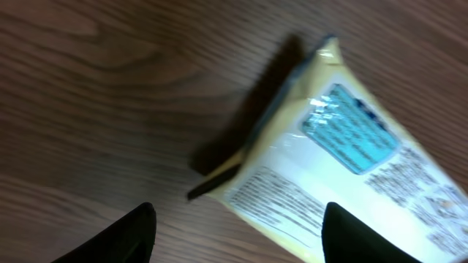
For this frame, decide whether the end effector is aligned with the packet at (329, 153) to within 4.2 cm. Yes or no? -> No
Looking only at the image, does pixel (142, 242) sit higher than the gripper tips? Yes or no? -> No
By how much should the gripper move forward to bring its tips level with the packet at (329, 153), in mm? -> Roughly 55 mm
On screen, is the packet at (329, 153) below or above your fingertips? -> Above
